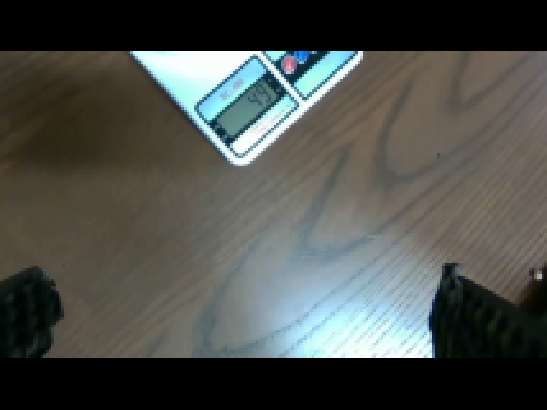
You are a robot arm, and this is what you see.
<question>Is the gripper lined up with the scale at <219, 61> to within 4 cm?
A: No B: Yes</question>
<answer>B</answer>
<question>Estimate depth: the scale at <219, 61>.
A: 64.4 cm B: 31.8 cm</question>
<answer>B</answer>
